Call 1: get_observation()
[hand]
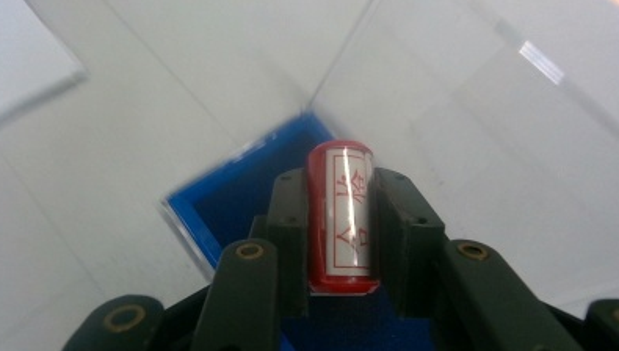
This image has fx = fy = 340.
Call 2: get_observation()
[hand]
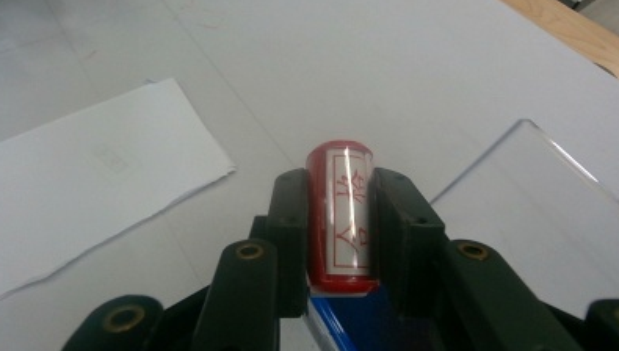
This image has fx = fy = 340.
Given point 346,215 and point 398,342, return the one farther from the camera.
point 398,342
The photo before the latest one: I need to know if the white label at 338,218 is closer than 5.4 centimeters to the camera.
no
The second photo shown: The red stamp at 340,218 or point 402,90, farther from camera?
point 402,90
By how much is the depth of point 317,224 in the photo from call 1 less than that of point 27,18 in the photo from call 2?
21.5 centimeters
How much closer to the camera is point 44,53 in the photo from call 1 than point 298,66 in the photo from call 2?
10.7 centimeters
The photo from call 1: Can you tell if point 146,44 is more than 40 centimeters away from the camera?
no
